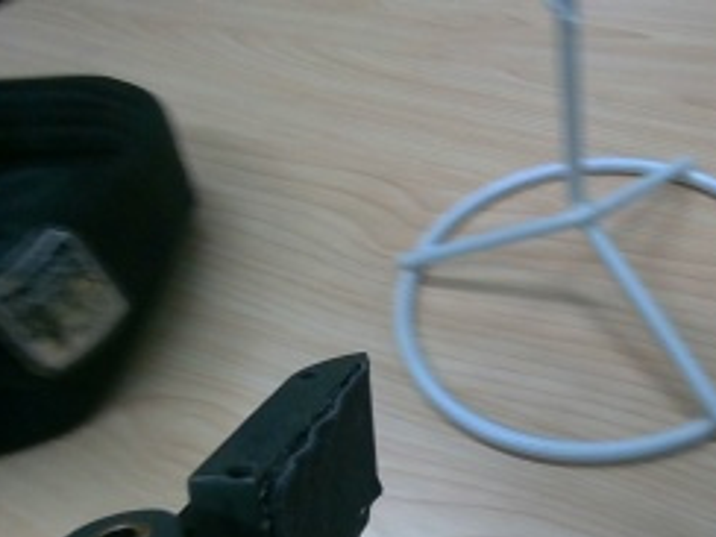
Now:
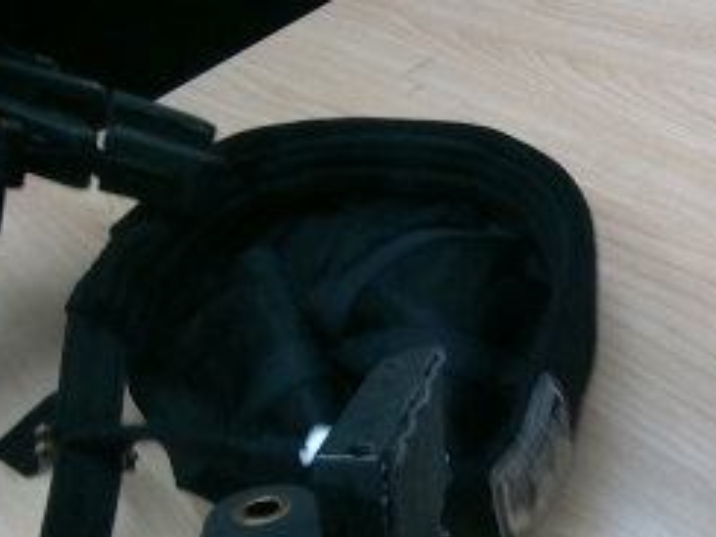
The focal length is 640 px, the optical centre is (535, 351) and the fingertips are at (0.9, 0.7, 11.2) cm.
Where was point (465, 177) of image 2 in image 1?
[86, 123]
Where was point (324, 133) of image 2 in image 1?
out of view
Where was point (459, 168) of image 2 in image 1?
[81, 119]
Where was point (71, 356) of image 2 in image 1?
out of view
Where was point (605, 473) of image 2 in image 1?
[202, 341]
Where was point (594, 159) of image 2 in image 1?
[239, 109]
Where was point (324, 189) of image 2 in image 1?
out of view
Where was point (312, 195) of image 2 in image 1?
out of view
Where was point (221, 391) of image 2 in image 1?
out of view
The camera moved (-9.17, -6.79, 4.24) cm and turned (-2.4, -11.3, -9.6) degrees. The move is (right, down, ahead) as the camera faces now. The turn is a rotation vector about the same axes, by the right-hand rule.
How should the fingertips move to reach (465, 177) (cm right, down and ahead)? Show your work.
Same point in image 1: (86, 123)
Lens distortion: small
Without the rotation = (86, 123) rotated by (2.4, 11.3, 9.6) degrees = (288, 61)
Shift in x = 288 - 465 = -177 px
Pixels from centre = 288 - 535 = -247 px
Depth = (focal length * move right - pixels from centre * move ahead) / shift = (640 * (-9.17) - (-247) * 4.24) / (-177) = (-5868.8 - (-1047.28)) / (-177) = -4821.52 / (-177) = 27.2 cm
Right of the camera = (x - centre x) * depth / focal length = (465 - 535) * 27.2 / 640 = -3.0 cm
Down from the camera = (y - centre y) * depth / focal length = (177 - 351) * 27.2 / 640 = -7.4 cm
From the fingertips = (right, down, depth) - fingertips = (-3.0, -7.4, 27.2) - (0.9, 0.7, 11.2) = (-3.9, -8.1, 16.0) cm
Between the fingers? no
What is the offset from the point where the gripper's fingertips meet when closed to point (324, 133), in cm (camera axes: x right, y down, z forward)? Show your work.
Same point in image 1: out of view, so can't triangulate
Depth: about 27.6 cm
Right of the camera = (x - centre x) * depth / focal length = (324 - 535) * 27.6 / 640 = -9.1 cm
Down from the camera = (y - centre y) * depth / focal length = (133 - 351) * 27.6 / 640 = -9.4 cm
From the fingertips = (right, down, depth) - fingertips = (-9.1, -9.4, 27.6) - (0.9, 0.7, 11.2) = (-10.0, -10.1, 16.4) cm
Between the fingers? no
